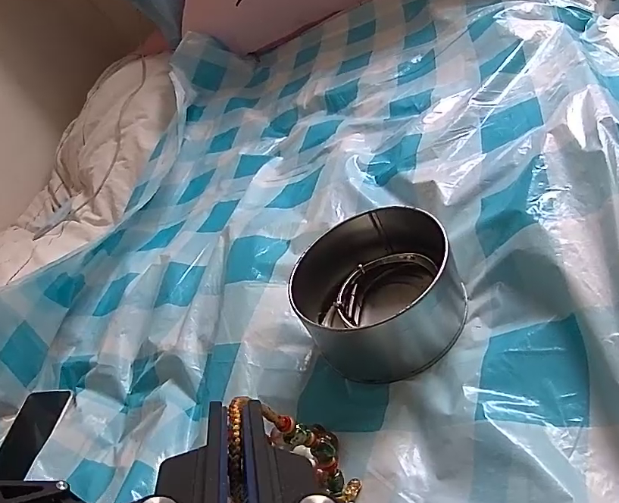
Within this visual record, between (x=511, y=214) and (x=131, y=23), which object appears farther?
(x=131, y=23)

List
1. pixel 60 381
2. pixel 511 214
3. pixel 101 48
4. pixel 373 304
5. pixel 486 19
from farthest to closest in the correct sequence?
pixel 101 48, pixel 486 19, pixel 60 381, pixel 373 304, pixel 511 214

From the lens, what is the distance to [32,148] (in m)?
0.90

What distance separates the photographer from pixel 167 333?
1.288ft

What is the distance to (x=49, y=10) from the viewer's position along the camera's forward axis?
1023mm

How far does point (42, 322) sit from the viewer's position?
464 mm

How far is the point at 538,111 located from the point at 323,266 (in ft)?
0.69

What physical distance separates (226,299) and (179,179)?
389 millimetres

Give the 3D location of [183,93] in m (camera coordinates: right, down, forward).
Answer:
(-0.202, -0.270, 0.735)

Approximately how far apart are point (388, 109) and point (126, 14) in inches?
41.26

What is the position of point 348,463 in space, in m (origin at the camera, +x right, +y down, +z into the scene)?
(0.023, 0.107, 0.221)

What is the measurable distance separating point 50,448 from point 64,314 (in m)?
0.20

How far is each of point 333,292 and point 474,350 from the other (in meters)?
0.10

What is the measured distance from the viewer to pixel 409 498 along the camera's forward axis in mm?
187

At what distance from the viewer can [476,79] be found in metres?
0.42

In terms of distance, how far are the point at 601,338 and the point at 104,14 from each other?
4.711 feet

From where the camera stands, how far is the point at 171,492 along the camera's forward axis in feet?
0.27

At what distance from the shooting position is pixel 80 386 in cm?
41.3

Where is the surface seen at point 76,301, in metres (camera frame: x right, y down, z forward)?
(-0.285, 0.059, 0.522)

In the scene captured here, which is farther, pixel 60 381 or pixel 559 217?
pixel 60 381

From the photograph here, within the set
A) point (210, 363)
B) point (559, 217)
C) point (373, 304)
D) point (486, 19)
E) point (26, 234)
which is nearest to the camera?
point (559, 217)

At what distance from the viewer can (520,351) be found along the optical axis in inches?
8.42
